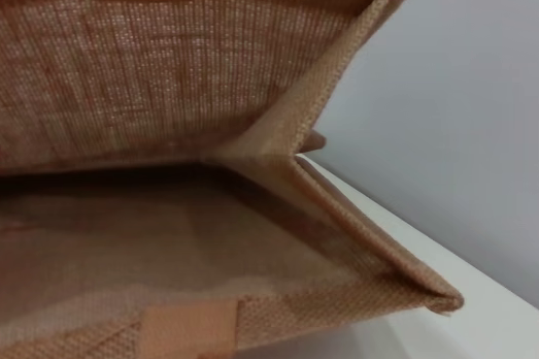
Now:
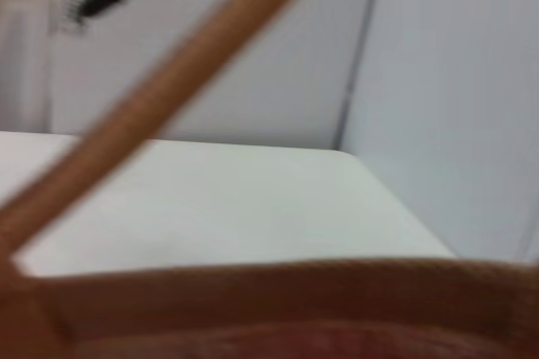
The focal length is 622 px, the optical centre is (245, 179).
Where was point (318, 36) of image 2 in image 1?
out of view
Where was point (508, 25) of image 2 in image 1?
out of view
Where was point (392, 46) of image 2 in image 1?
out of view
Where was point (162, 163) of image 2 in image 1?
out of view
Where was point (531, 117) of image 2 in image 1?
out of view
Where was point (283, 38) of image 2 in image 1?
out of view
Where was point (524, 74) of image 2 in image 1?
out of view
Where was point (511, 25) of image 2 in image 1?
out of view
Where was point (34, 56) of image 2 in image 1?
out of view
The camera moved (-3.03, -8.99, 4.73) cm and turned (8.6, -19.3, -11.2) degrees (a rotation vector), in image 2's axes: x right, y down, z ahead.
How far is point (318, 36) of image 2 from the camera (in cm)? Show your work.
Match in image 1: out of view, so can't triangulate
Depth ≈ 81.2 cm
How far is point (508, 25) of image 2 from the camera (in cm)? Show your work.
Match in image 1: out of view, so can't triangulate
Depth ≈ 56.4 cm
